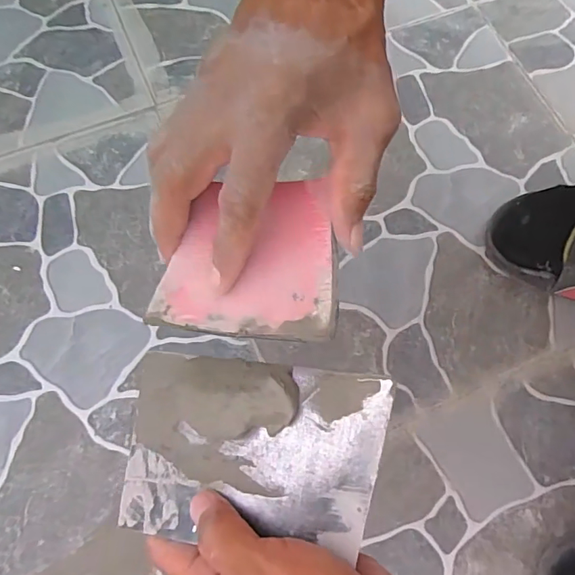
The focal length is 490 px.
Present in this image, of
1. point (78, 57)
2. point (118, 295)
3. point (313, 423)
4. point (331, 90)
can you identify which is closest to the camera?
point (331, 90)

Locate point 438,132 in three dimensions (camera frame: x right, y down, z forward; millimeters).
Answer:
(162, -167, 526)

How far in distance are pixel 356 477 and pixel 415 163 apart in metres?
0.369

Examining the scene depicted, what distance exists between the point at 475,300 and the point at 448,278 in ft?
0.105

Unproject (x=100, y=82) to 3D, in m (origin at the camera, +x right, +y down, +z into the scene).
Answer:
(-0.203, -0.222, 0.531)

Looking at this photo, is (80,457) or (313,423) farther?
(80,457)

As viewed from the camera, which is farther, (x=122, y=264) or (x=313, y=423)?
(x=122, y=264)

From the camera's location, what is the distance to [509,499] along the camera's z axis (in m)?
0.403

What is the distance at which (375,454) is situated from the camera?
0.232m

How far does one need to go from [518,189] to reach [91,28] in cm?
49.5

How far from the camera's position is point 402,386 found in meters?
0.431

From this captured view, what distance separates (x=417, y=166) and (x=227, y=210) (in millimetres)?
345

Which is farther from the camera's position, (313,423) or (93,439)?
(93,439)

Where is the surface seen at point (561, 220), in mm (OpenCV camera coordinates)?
(245, -60, 438)

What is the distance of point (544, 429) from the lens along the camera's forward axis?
1.381ft

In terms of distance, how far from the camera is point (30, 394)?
42.0 centimetres

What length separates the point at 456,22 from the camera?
0.577 metres

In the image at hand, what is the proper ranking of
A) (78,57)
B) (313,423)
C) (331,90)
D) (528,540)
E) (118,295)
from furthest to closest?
(78,57)
(118,295)
(528,540)
(313,423)
(331,90)

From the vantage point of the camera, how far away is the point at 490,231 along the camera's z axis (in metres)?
0.461

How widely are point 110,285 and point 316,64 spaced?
32.5cm

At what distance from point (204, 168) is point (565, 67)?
52.7 cm

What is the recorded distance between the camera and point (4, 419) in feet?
1.356

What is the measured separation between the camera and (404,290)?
0.462 m
